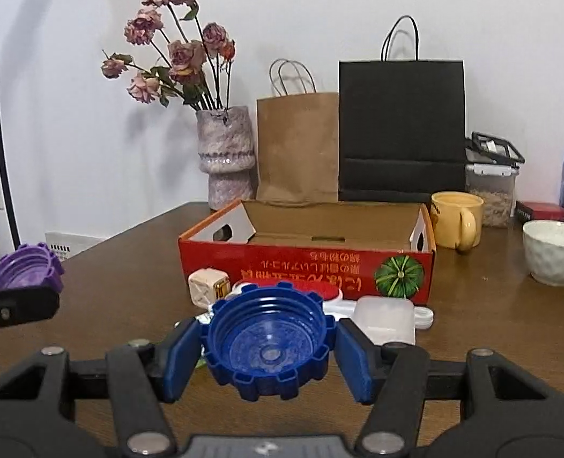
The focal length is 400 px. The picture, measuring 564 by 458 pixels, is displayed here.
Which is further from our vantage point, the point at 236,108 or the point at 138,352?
the point at 236,108

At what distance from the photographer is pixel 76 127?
1179 millimetres

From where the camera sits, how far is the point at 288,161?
34.50 inches

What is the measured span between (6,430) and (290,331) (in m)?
0.104

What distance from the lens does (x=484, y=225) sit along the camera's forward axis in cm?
72.1

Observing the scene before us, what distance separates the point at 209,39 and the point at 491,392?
795mm

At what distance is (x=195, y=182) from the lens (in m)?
1.069

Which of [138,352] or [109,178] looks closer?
[138,352]

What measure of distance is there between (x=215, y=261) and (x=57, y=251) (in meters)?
1.185

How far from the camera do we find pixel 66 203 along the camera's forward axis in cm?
130.0

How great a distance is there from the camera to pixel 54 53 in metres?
1.125

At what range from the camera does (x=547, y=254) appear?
445 mm

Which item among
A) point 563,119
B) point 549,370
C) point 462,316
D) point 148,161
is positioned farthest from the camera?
point 148,161

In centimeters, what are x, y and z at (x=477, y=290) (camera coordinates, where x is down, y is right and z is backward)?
(8.0, 25.8, -47.6)

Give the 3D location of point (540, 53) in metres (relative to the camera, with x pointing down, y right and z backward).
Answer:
(-0.372, 0.552, -0.658)

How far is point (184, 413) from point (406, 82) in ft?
2.185

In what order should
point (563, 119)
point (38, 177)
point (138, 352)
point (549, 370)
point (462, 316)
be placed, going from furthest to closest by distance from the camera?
1. point (38, 177)
2. point (563, 119)
3. point (462, 316)
4. point (549, 370)
5. point (138, 352)

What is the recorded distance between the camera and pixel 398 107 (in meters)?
0.716

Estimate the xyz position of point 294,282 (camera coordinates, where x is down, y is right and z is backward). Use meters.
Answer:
(0.064, 0.015, -0.481)

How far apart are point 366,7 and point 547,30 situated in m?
0.408

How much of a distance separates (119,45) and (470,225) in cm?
104.5

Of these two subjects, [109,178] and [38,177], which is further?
[38,177]

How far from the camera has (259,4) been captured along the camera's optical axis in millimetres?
851
